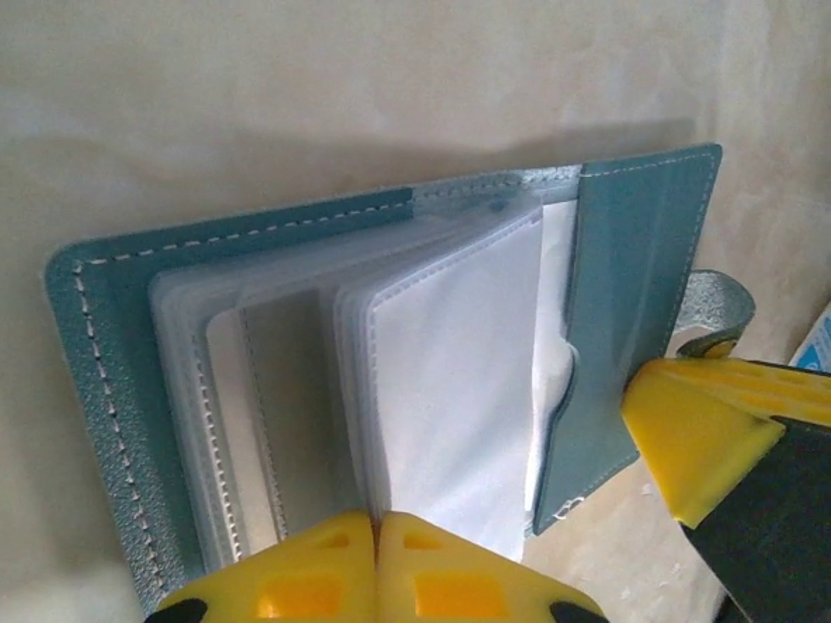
(1) How far sideways must you move the gripper to be aligned with the card holder at x=103, y=365?
Solution: Maybe 3.8 cm to the left.
